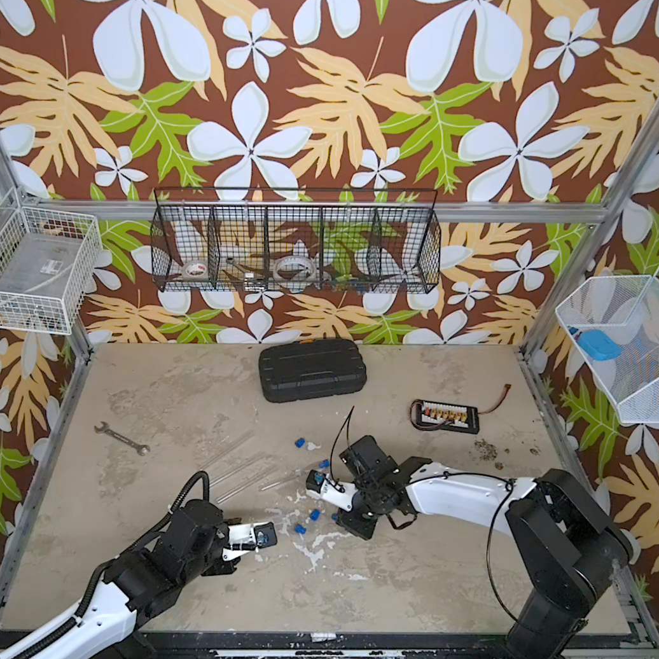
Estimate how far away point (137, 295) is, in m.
1.145
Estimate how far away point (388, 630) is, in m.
0.801
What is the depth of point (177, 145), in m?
0.865
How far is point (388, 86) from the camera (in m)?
0.787
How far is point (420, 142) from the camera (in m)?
0.861
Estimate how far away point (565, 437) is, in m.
1.118
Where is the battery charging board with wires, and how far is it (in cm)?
(426, 413), 107.9 cm
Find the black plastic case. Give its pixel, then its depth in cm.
(304, 369), 110.2 cm
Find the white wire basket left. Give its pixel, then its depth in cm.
(30, 266), 87.0 cm
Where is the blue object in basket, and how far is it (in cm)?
(600, 346), 87.2 cm
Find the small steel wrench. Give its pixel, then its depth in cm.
(104, 427), 107.6 cm
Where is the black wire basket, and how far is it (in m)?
(237, 240), 1.018 m
